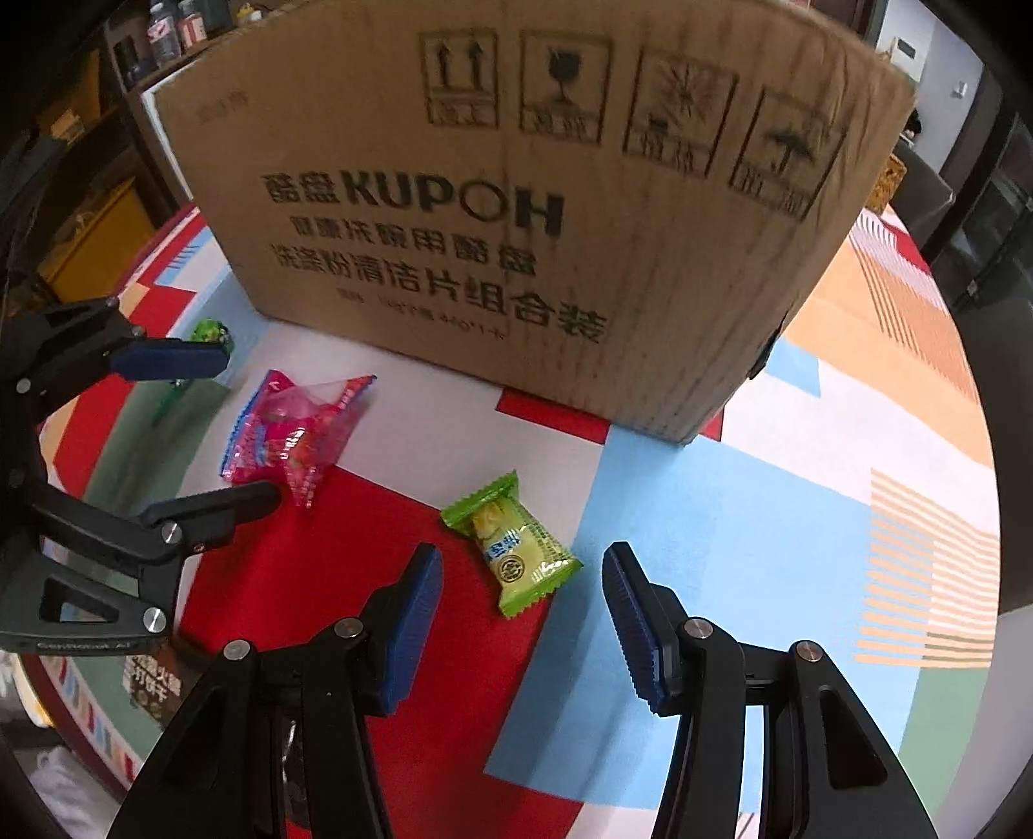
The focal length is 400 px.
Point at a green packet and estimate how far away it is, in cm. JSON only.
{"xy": [529, 563], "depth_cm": 12.6}
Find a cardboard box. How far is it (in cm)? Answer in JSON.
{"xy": [586, 205], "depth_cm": 7.4}
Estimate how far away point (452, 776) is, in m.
0.103
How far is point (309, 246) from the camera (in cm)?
11.6
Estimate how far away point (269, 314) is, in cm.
17.6
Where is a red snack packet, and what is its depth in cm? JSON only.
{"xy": [292, 429], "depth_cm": 12.5}
